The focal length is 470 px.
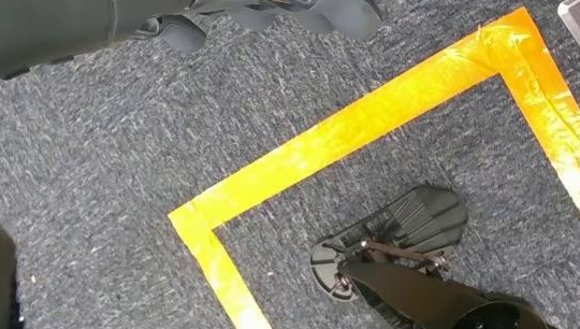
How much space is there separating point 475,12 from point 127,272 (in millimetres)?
614

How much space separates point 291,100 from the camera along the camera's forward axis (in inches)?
24.59

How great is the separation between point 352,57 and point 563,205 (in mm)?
306

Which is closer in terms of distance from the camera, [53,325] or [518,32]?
[518,32]

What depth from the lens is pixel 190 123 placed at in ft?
2.19

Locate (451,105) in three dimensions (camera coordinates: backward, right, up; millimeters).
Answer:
(-578, 197, 72)

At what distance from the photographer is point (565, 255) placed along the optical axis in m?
0.57

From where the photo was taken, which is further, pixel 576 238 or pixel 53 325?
pixel 53 325

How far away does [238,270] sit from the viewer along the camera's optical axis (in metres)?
0.68

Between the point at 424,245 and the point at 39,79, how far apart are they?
65.0cm

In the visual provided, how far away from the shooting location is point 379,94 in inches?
23.41

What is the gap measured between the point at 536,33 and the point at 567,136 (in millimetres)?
123

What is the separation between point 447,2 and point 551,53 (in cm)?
13.0

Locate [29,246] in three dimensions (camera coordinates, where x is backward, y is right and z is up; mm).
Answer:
(-772, -446, -141)

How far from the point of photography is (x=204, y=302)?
0.70 metres

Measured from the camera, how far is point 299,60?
61.8cm

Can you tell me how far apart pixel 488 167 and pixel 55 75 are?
25.97 inches

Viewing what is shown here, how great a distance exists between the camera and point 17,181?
30.35 inches

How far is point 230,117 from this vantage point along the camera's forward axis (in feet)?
2.14

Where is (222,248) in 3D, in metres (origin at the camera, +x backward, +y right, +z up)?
(-0.680, -0.099, -0.123)
